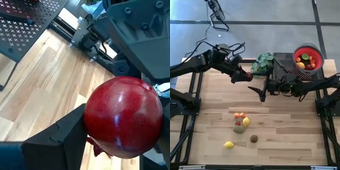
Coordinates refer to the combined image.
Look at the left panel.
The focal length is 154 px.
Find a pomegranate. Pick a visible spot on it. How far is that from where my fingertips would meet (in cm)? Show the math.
Where the fingertips would meet: at (120, 113), depth: about 11.0 cm
Pomegranate: at (123, 116), depth: about 7.8 cm
Ahead = object depth - fingertip depth = 7.8 - 11.0 = -3.2 cm
Right of the fingertips: about -0.2 cm
Down from the fingertips: about -0.4 cm
Total distance = sqrt(ahead^2 + right^2 + down^2) = sqrt((-3.2)^2 + (-0.2)^2 + (-0.4)^2) = 3.2 cm
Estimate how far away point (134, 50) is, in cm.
10.7
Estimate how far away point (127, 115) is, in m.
0.08
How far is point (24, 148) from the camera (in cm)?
3.6
